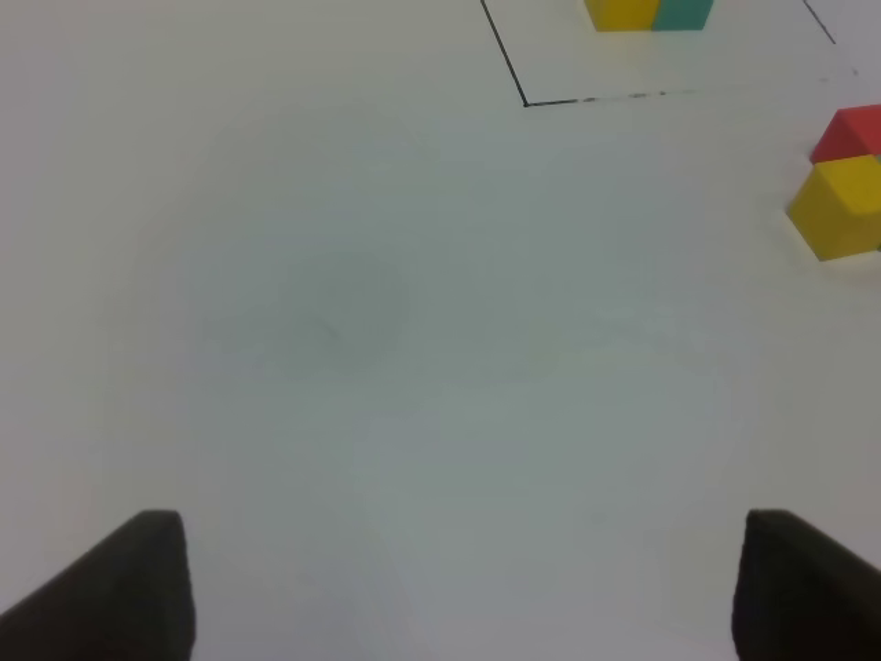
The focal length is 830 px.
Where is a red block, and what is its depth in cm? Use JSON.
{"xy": [851, 137], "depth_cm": 46.6}
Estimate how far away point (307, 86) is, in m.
0.503
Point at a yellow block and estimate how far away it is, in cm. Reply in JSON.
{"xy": [836, 210], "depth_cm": 44.0}
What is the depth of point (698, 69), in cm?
54.6
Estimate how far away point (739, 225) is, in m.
0.471
